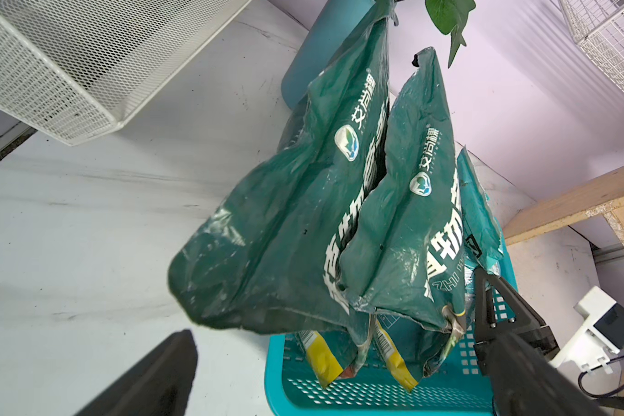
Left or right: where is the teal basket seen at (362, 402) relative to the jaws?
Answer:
right
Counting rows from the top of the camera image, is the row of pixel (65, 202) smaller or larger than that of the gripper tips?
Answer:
smaller
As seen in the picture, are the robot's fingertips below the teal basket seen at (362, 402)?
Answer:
no
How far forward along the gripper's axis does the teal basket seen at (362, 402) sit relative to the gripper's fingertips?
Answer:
10.0 cm
